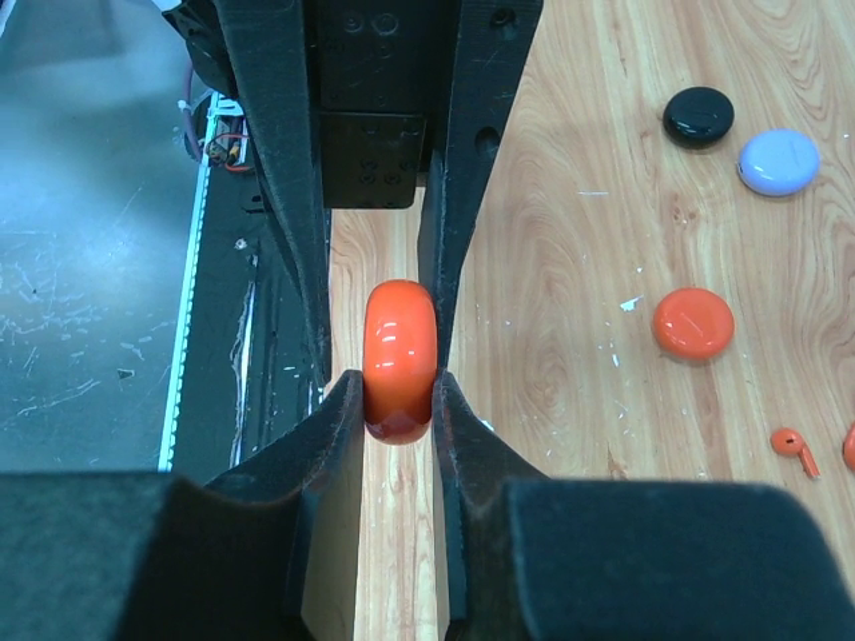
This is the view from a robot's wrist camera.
Measure longest side of the orange disc located at (x=398, y=361). [metres]
Somewhere around 0.045 m.

Guess how far the small orange earbud located at (x=788, y=441) is from the lens. [metres]
0.319 m from the camera.

How much is the width of the orange disc located at (x=398, y=361)? [metres]
0.019 m wide.

What distance separates the orange disc located at (x=398, y=361) from the camera? [metres]
Estimated at 0.134 m.

